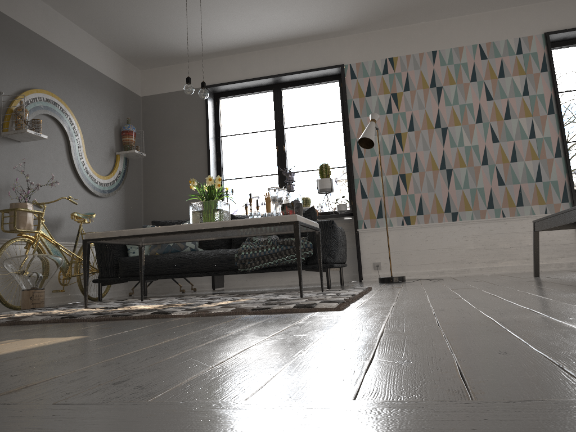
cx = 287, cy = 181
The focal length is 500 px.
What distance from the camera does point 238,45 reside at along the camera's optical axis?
246 inches

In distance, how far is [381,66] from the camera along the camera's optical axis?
19.7ft

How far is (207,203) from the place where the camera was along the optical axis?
3.38 m

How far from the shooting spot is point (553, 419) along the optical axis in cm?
56

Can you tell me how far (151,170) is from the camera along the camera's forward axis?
21.5 feet

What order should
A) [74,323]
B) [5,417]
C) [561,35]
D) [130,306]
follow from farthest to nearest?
[561,35] > [130,306] > [74,323] > [5,417]

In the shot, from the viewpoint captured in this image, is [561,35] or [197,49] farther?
[197,49]

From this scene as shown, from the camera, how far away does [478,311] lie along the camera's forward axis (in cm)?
176

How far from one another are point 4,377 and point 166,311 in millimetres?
1362

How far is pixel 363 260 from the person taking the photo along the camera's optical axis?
571 centimetres

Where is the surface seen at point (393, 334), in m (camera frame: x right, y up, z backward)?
(0.28, -0.41, -1.32)

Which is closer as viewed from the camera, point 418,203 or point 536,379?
point 536,379

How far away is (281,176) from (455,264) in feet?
7.59

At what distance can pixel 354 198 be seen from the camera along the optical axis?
5.81 meters

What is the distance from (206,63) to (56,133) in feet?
7.48

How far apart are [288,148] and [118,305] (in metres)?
35.5

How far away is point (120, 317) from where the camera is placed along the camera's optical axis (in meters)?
2.38

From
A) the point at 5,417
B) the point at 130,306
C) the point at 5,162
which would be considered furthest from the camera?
the point at 5,162

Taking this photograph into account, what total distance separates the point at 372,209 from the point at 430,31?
88.2 inches

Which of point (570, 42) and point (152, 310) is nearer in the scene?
point (152, 310)

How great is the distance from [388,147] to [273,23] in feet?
6.46

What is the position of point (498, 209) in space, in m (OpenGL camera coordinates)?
(2.30, -0.30, -5.45)

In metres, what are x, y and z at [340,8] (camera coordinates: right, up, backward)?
(0.58, 1.93, -5.51)
